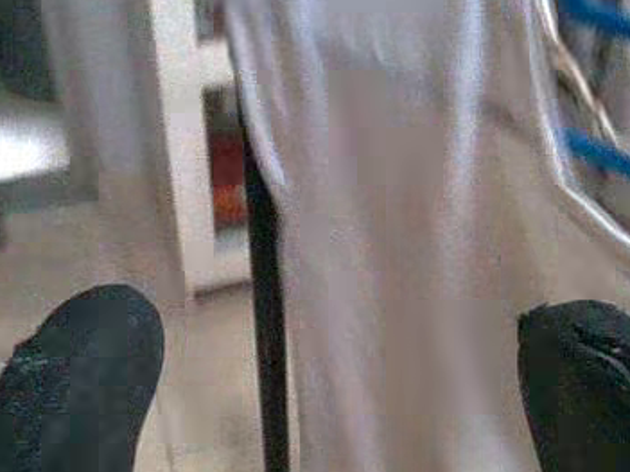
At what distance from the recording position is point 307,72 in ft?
1.228

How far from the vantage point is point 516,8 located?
0.294 metres

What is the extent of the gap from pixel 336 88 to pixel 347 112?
1.3cm

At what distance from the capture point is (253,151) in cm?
42.3

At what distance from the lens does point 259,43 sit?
1.254ft

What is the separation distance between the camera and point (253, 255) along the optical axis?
1.668ft

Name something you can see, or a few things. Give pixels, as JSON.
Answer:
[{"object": "garment", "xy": [415, 253]}]

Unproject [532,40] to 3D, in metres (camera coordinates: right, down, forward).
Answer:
(0.085, -0.076, 0.294)

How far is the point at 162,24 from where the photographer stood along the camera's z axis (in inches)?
38.79

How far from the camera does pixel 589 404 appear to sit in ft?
0.264

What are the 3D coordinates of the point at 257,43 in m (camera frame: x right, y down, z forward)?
(-0.030, -0.099, 0.383)

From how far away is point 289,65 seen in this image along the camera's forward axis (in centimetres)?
37.8
